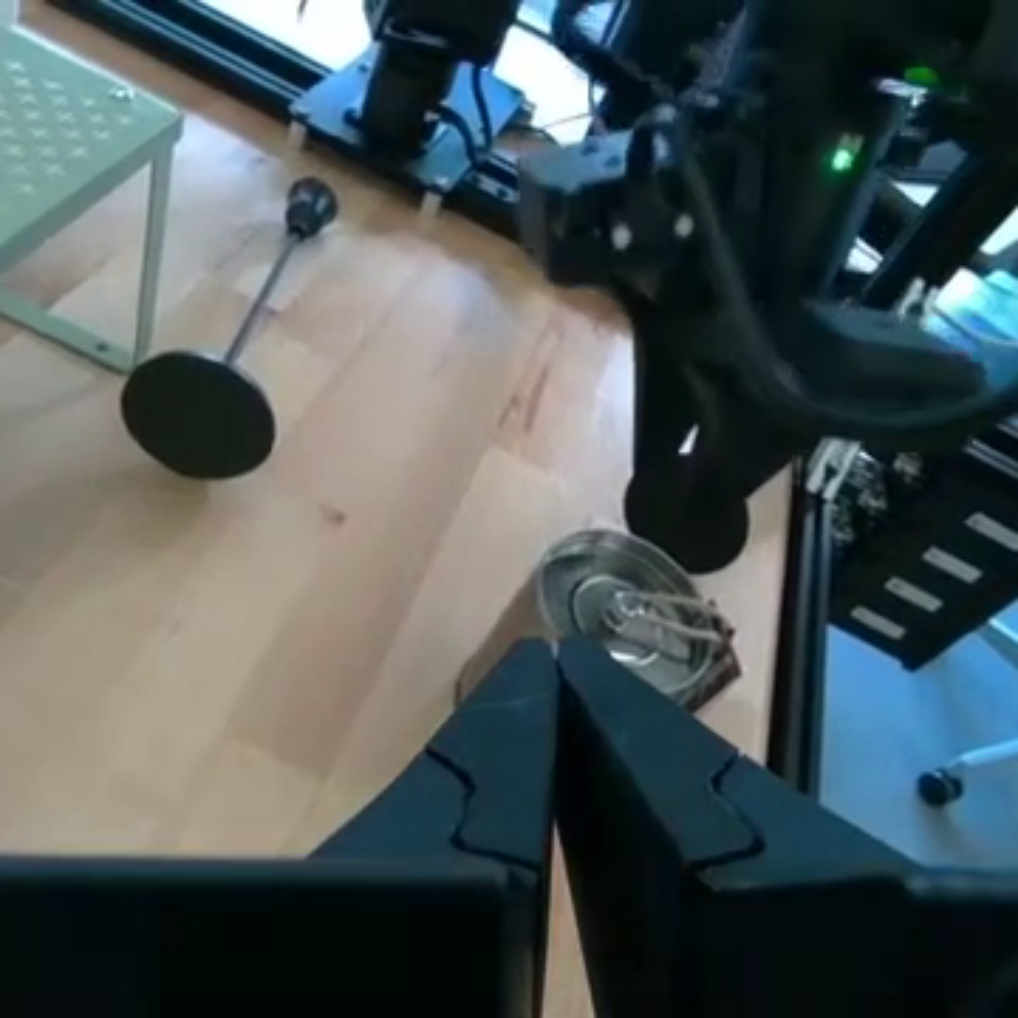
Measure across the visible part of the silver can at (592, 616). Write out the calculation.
Physical size ≈ 9.0 cm
Edges: (501, 613), (727, 622)
Apparent size = √((727 − 501)² + (622 − 613)²) = 226 px
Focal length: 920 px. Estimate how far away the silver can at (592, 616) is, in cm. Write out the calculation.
Depth = focal length × physical size / apparent size = 920 × 9.0 / 226 = 36.6 cm
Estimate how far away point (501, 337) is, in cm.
59.1
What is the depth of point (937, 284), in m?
0.595
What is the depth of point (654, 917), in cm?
6.5
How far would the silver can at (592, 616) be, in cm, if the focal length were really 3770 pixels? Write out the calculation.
Depth = focal length × physical size / apparent size = 3770 × 9.0 / 226 = 150.1 cm
